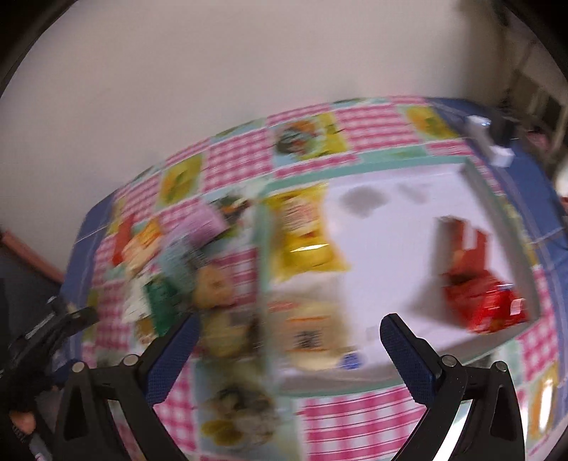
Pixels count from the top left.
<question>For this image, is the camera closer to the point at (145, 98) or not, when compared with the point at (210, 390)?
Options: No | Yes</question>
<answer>No</answer>
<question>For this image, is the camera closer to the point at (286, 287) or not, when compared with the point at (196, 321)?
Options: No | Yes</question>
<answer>No</answer>
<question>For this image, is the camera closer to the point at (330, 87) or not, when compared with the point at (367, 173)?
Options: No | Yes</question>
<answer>No</answer>
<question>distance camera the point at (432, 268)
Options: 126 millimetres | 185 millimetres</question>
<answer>185 millimetres</answer>
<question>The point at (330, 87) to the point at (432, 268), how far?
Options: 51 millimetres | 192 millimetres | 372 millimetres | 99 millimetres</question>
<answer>372 millimetres</answer>
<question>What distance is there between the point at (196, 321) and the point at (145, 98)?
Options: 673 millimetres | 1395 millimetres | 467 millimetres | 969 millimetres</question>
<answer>467 millimetres</answer>
